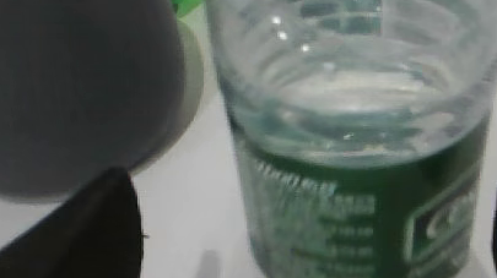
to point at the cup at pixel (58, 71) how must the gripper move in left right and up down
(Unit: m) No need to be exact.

left: 0.07 meters, up: 0.01 meters

